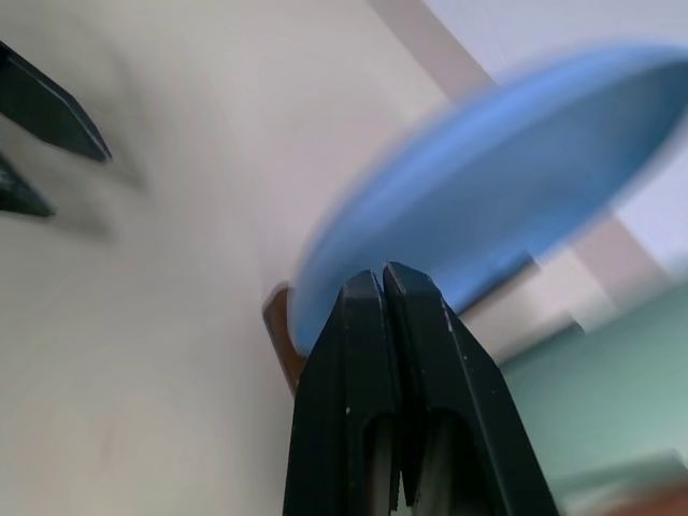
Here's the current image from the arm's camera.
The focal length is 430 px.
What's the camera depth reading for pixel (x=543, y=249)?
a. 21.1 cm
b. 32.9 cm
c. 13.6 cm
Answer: a
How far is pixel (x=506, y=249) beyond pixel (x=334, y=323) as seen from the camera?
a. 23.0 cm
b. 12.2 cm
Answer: b
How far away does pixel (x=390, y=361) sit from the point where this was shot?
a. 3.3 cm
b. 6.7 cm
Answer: b
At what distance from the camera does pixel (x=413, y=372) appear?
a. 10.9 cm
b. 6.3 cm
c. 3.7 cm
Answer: b
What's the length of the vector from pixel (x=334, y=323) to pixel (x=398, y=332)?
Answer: 1.1 cm.
